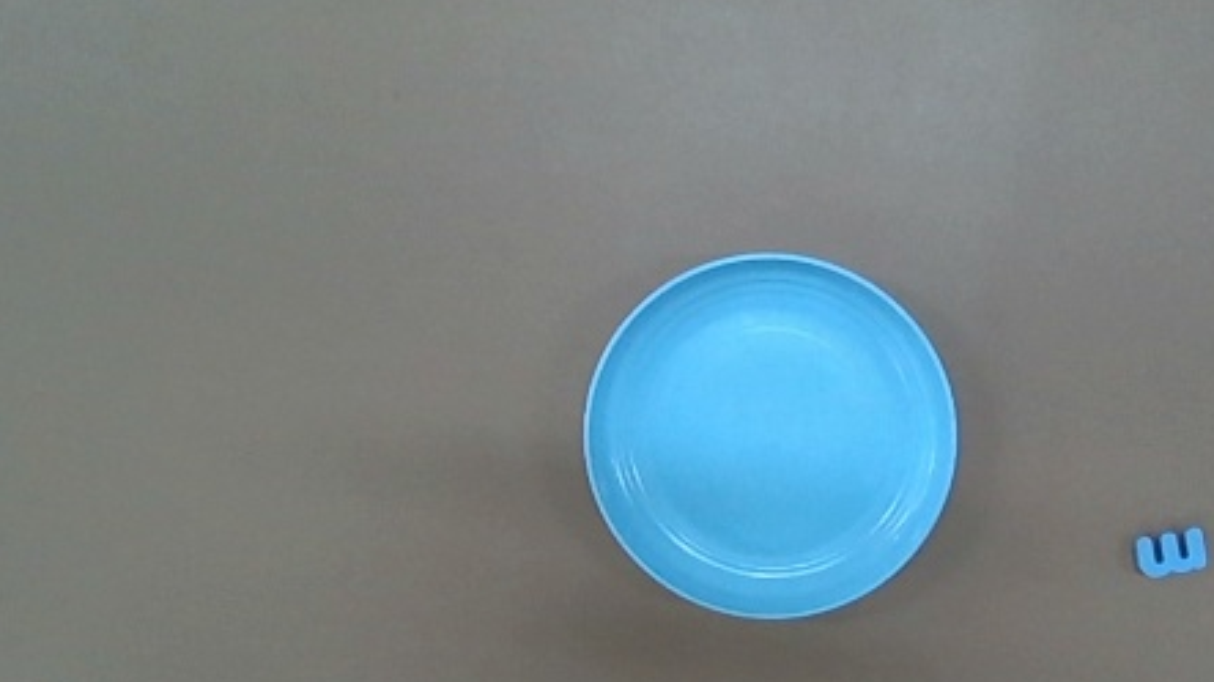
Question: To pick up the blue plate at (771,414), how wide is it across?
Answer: About 19.7 centimetres

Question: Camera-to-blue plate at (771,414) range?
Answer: About 58.2 centimetres

